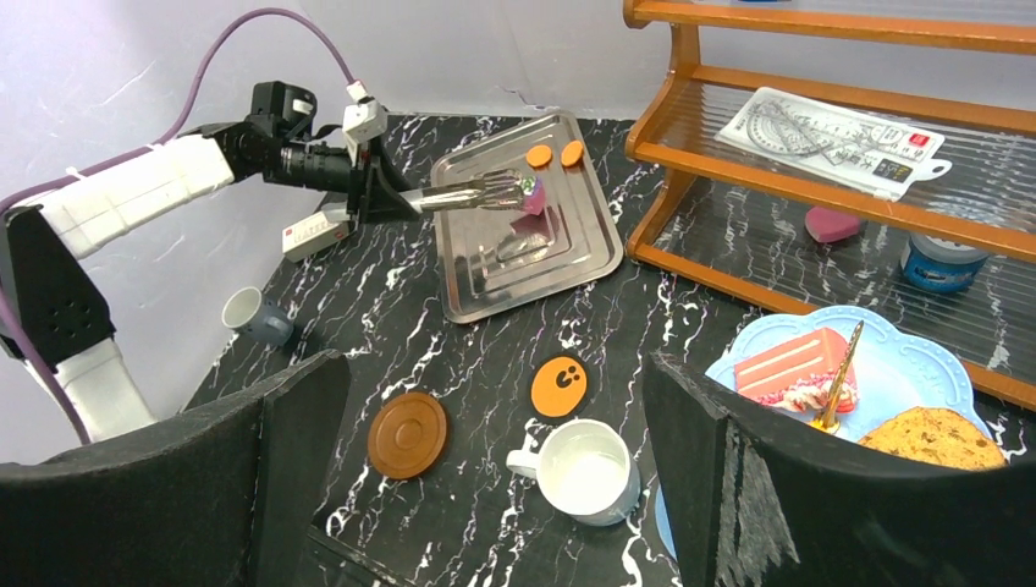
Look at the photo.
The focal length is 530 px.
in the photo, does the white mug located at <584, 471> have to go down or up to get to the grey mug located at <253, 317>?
Up.
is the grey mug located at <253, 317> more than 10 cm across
Nope.
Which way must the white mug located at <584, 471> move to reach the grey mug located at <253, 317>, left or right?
Left.
